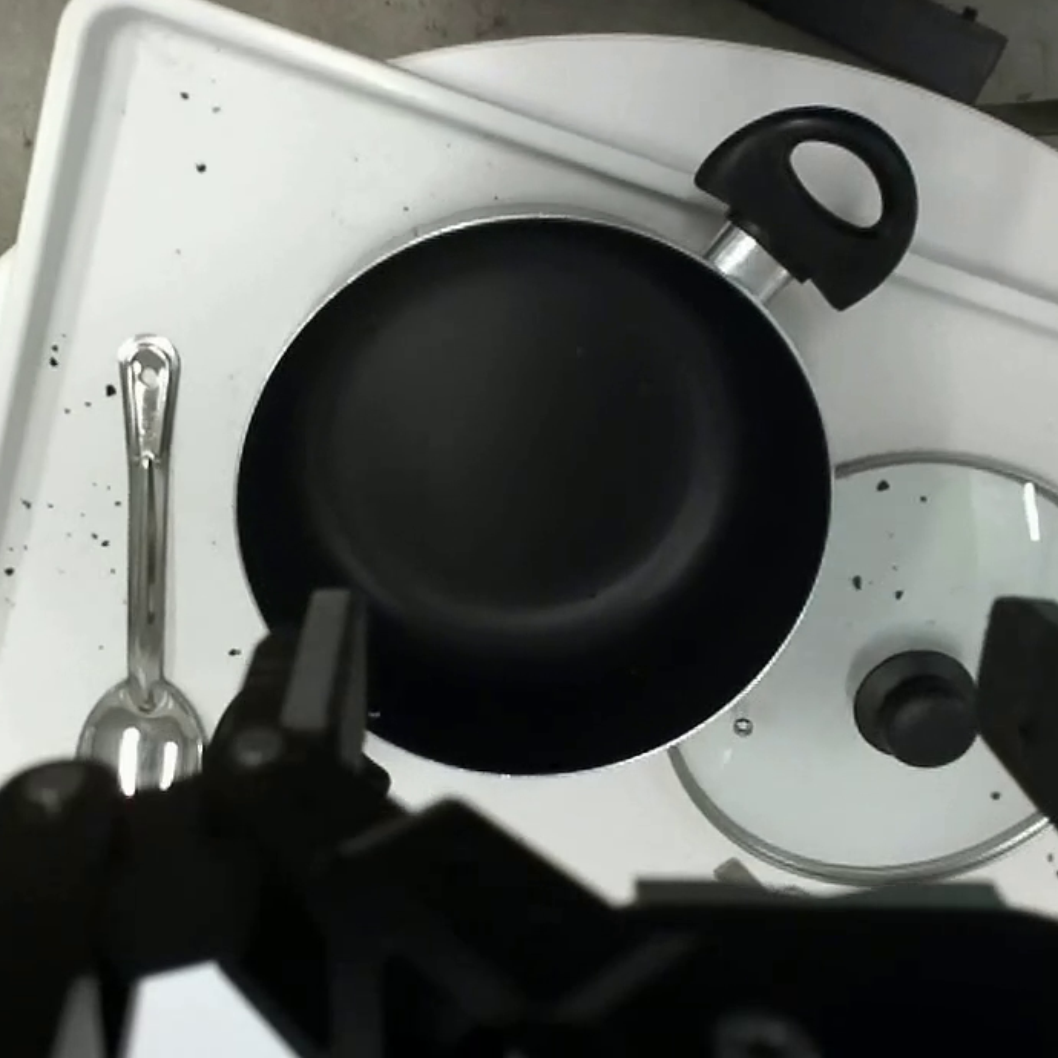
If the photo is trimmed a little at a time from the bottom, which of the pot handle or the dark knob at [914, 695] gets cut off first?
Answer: The dark knob
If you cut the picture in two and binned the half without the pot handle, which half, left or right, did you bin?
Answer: Left
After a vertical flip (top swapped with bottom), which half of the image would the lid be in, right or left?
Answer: Right
